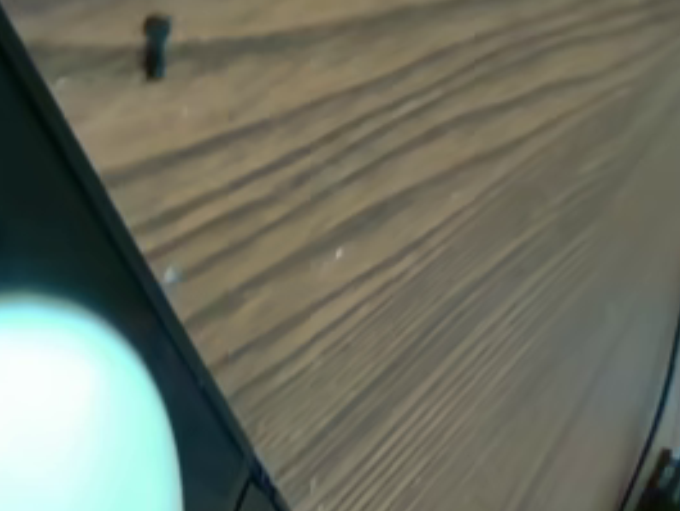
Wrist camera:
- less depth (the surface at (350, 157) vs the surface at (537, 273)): surface at (350, 157)
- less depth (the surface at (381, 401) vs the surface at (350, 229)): surface at (350, 229)
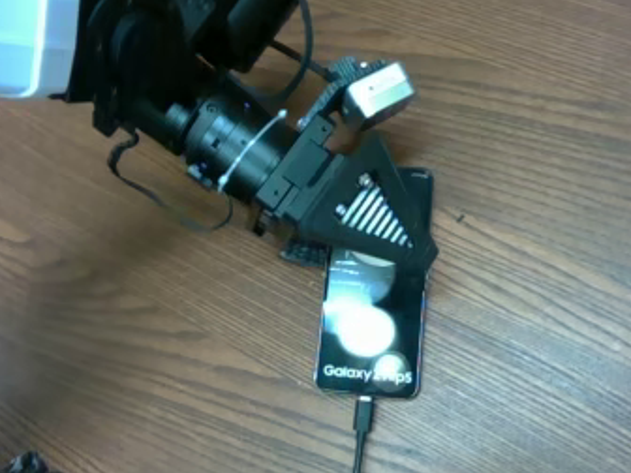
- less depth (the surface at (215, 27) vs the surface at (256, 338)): surface at (215, 27)
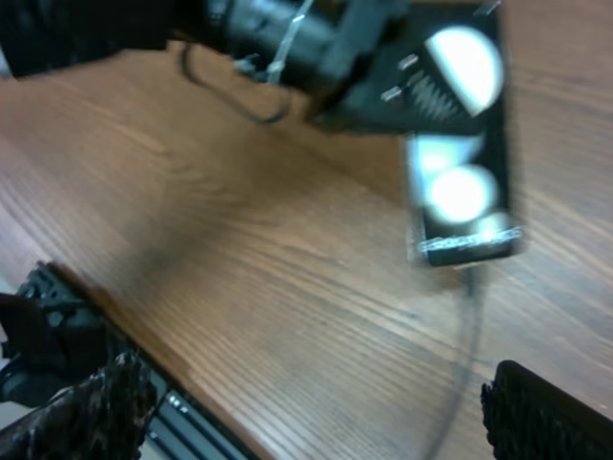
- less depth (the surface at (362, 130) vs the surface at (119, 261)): surface at (362, 130)
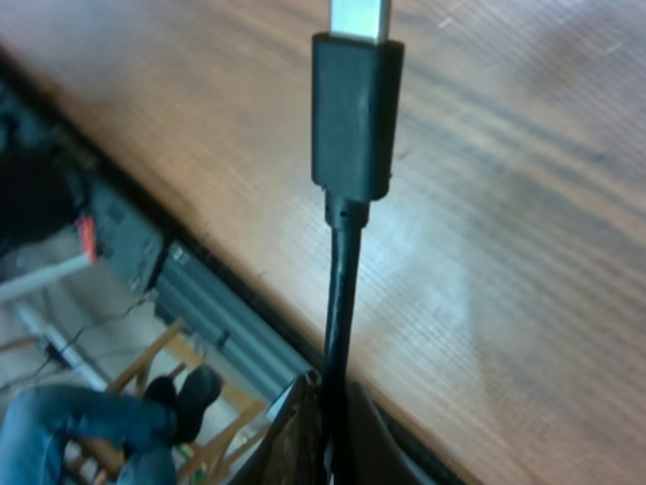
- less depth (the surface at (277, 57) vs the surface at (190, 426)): surface at (277, 57)
